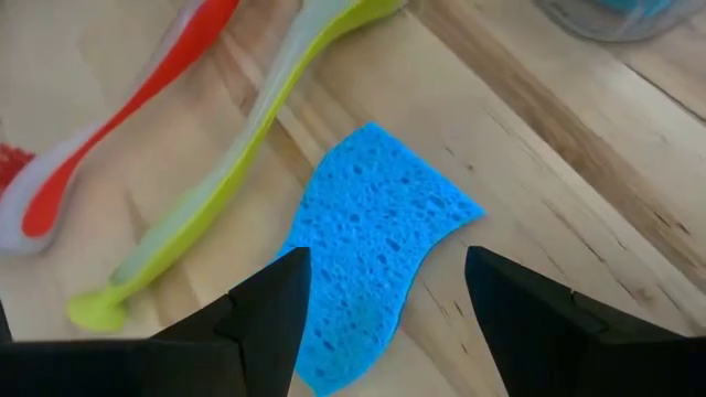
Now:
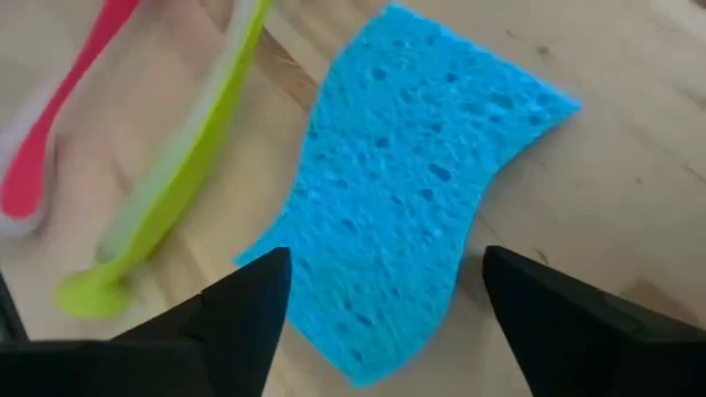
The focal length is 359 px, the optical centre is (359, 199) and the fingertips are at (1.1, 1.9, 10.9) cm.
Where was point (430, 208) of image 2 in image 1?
[383, 268]
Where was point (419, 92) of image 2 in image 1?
[383, 186]
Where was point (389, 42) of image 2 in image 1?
[366, 149]
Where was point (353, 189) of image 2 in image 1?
[331, 248]
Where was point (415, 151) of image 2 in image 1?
[377, 227]
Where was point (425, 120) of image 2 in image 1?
[385, 207]
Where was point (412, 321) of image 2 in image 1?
[363, 349]
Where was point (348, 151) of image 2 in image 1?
[329, 220]
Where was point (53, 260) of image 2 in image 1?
[55, 279]
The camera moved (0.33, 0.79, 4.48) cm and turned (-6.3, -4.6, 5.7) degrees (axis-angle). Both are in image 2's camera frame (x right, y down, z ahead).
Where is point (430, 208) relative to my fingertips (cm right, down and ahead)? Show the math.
Same point in image 1: (383, 268)
Lens distortion: small
Corrected for the turn = (383, 268) rotated by (6.3, 4.6, -5.7) degrees = (416, 224)
Shift in y = 224 - 208 = 16 px
Pixels from centre = 224 - 199 = 25 px
Depth = (focal length * move down - pixels from centre * move ahead) / shift = (359 * 0.79 - 25 * 4.48) / 16 = (283.61 - 112) / 16 = 171.61 / 16 = 10.7 cm
Right of the camera = (x - centre x) * depth / focal length = (430 - 359) * 10.7 / 359 = 2.1 cm
Down from the camera = (y - centre y) * depth / focal length = (208 - 199) * 10.7 / 359 = 0.3 cm
From the fingertips = (right, down, depth) - fingertips = (2.1, 0.3, 10.7) - (1.1, 1.9, 10.9) = (1.0, -1.6, -0.2) cm
Between the fingers? maybe
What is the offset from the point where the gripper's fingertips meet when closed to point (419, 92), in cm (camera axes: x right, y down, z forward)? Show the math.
Same point in image 1: (383, 186)
Lens distortion: small
Corrected for the turn = (383, 186) rotated by (6.3, 4.6, -5.7) degrees = (409, 142)
Shift in y = 142 - 92 = 50 px
Pixels from centre = 142 - 199 = -57 px
Depth = (focal length * move down - pixels from centre * move ahead) / shift = (359 * 0.79 - (-57) * 4.48) / 50 = (283.61 - (-255.36)) / 50 = 538.97 / 50 = 10.8 cm
Right of the camera = (x - centre x) * depth / focal length = (419 - 359) * 10.8 / 359 = 1.8 cm
Down from the camera = (y - centre y) * depth / focal length = (92 - 199) * 10.8 / 359 = -3.2 cm
From the fingertips = (right, down, depth) - fingertips = (1.8, -3.2, 10.8) - (1.1, 1.9, 10.9) = (0.7, -5.1, -0.1) cm
Between the fingers? no
